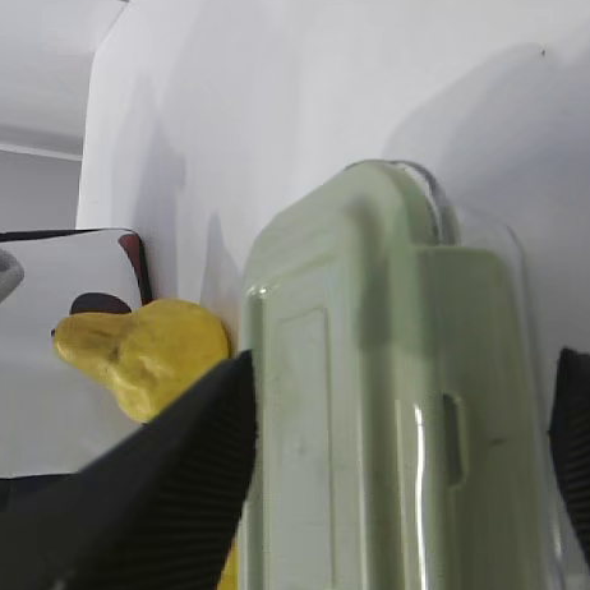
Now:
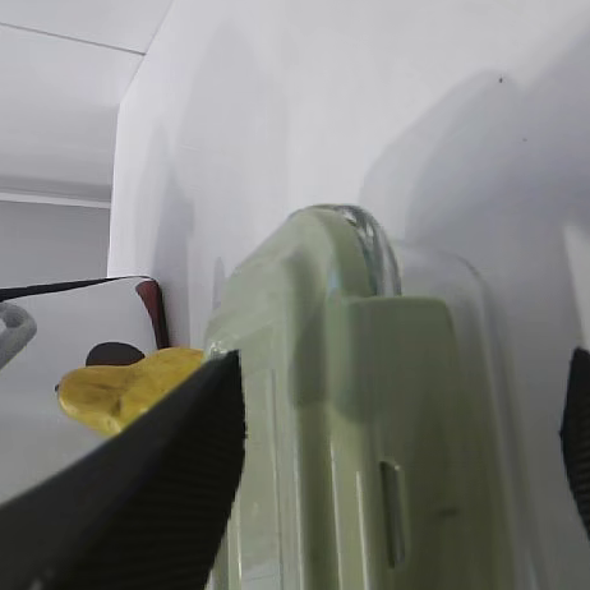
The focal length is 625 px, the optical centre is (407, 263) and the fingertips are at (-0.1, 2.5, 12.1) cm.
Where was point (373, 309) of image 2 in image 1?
[438, 257]
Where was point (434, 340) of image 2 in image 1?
[490, 289]
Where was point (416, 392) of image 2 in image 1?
[474, 334]
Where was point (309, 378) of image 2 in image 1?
[374, 321]
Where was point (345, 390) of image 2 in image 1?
[412, 331]
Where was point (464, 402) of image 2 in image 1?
[512, 346]
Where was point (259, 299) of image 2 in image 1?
[315, 244]
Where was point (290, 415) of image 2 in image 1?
[353, 358]
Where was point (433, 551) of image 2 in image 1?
[485, 473]
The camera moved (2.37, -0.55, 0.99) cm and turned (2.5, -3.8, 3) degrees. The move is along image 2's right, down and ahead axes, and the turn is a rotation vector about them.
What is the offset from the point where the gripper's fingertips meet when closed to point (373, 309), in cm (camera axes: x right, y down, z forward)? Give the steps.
Match in image 1: (438, 257)
Lens distortion: small
With the camera's turn undone = (438, 257) rotated by (-2.5, 3.8, -3) degrees = (480, 282)
Disparity in x = 480 - 373 = 107 px
Pixels from centre = 480 - 407 = 73 px
Depth = (focal length · move right - pixels from centre · move ahead) / disparity = (625 · 2.37 - 73 · 0.99) / 107 = (1481.25 - 72.27) / 107 = 1408.98 / 107 = 13.2 cm
Right of the camera = (x - centre x) · depth / focal length = (373 - 407) · 13.2 / 625 = -0.7 cm
Down from the camera = (y - centre y) · depth / focal length = (309 - 263) · 13.2 / 625 = 1.0 cm
From the fingertips = (right, down, depth) - fingertips = (-0.7, 1.0, 13.2) - (-0.1, 2.5, 12.1) = (-0.6, -1.5, 1.1) cm
If I closed now, would that point be between the fingertips? no
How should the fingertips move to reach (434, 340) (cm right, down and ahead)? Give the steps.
Match in image 1: (490, 289)
Lens distortion: small
With the camera's turn undone = (490, 289) rotated by (-2.5, 3.8, -3) degrees = (535, 311)
Disparity in x = 535 - 434 = 101 px
Pixels from centre = 535 - 407 = 128 px
Depth = (focal length · move right - pixels from centre · move ahead) / disparity = (625 · 2.37 - 128 · 0.99) / 101 = (1481.25 - 126.72) / 101 = 1354.53 / 101 = 13.4 cm
Right of the camera = (x - centre x) · depth / focal length = (434 - 407) · 13.4 / 625 = 0.6 cm
Down from the camera = (y - centre y) · depth / focal length = (340 - 263) · 13.4 / 625 = 1.7 cm
From the fingertips = (right, down, depth) - fingertips = (0.6, 1.7, 13.4) - (-0.1, 2.5, 12.1) = (0.7, -0.8, 1.3) cm
If I closed now, would that point be between the fingertips? no
